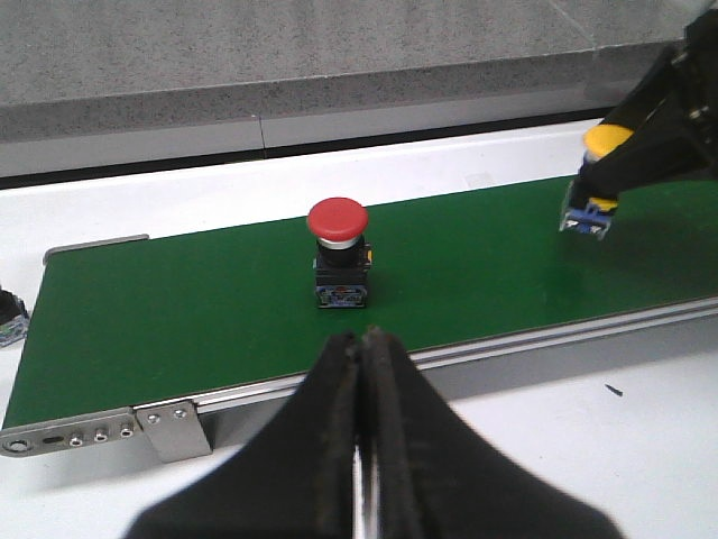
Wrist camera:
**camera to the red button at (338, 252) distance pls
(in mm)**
I'd estimate 339 millimetres.

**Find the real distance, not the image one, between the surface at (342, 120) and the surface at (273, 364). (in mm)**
Just about 340 millimetres.

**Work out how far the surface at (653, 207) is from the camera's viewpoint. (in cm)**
Close to 44.7 centimetres.

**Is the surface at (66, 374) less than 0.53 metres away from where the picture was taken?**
Yep

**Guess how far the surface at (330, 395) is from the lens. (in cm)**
8.9 centimetres from the camera.

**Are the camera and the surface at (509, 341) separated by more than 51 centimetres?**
Nope

